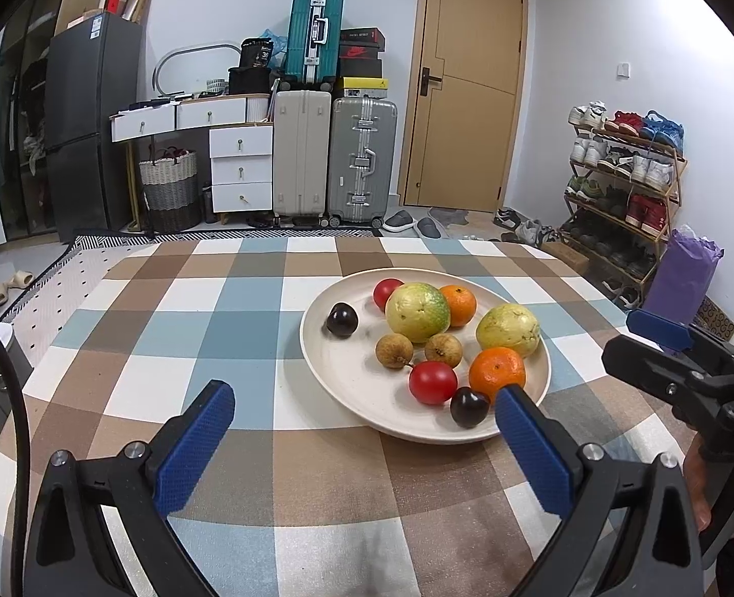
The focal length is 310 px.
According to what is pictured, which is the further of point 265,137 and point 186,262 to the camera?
point 265,137

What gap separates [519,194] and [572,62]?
1.184 metres

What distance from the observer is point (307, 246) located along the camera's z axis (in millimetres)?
407

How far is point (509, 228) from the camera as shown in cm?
201.8

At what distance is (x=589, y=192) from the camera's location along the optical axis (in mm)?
1284

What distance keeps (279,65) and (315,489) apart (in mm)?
1894

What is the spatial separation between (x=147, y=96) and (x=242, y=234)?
1.307m

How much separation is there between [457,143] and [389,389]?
229.8 centimetres

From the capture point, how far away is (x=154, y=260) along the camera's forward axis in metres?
0.337

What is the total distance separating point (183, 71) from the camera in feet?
4.418

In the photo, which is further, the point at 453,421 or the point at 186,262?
the point at 186,262

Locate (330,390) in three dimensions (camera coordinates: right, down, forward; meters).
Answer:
(-0.021, 0.053, 0.173)

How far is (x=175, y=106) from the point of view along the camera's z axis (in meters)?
1.178

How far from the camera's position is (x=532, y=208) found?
6.807ft

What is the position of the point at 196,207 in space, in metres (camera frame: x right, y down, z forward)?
(-0.994, -0.526, 1.583)

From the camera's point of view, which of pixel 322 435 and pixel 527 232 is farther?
pixel 527 232

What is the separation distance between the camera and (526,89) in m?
1.813

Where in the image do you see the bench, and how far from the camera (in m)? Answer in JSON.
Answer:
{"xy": [219, 330], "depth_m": 0.248}
